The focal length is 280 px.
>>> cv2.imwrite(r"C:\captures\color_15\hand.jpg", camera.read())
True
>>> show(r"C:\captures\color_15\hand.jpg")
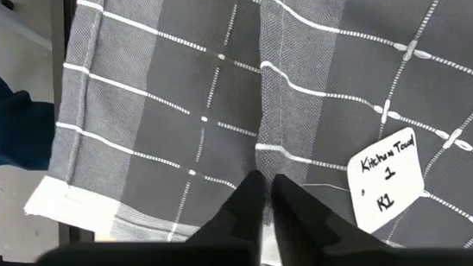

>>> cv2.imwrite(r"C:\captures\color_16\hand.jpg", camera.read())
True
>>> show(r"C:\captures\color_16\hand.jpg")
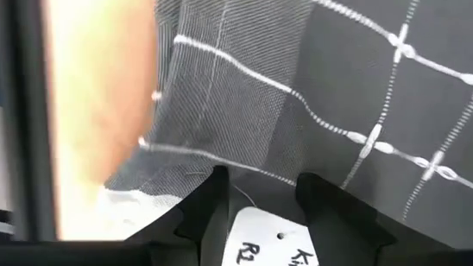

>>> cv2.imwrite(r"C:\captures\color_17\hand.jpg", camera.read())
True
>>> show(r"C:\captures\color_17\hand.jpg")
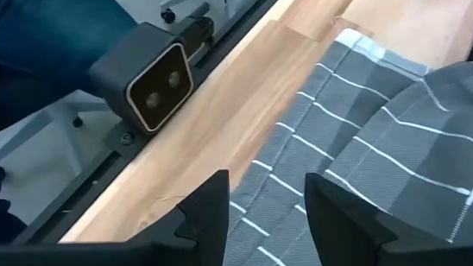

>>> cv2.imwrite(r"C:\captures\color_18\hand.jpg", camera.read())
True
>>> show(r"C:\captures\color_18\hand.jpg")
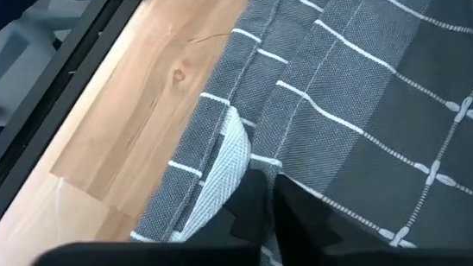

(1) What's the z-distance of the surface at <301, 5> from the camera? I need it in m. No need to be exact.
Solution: 0.13 metres
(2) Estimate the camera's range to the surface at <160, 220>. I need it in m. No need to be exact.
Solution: 0.11 metres
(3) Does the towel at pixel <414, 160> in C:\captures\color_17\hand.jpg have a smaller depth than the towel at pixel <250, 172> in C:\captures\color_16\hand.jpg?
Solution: nope
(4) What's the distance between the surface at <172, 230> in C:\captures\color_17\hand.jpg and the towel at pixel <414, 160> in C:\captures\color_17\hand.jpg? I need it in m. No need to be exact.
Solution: 0.16 metres
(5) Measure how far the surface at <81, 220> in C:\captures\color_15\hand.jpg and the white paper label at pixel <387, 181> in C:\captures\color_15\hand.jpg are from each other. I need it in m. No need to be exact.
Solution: 0.17 metres
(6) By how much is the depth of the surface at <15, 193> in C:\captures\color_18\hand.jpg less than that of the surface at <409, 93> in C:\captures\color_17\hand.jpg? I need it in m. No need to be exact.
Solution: 0.07 metres
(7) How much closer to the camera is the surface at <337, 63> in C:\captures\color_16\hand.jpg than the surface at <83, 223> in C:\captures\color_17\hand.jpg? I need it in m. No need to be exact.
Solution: 0.06 metres
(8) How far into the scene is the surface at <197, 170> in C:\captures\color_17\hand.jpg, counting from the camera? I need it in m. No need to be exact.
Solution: 0.17 metres
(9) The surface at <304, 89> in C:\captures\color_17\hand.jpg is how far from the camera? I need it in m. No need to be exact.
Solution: 0.20 metres
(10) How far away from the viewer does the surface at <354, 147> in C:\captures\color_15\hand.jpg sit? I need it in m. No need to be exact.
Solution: 0.14 metres
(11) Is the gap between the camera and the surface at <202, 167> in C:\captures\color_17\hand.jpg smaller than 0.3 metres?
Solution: yep
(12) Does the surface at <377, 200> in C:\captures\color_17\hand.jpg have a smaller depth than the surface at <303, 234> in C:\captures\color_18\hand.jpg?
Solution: nope
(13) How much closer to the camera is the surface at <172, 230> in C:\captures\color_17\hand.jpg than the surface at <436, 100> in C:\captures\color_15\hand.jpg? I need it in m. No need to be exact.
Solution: 0.08 metres
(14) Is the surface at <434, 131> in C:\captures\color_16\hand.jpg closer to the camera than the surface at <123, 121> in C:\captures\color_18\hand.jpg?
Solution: yep
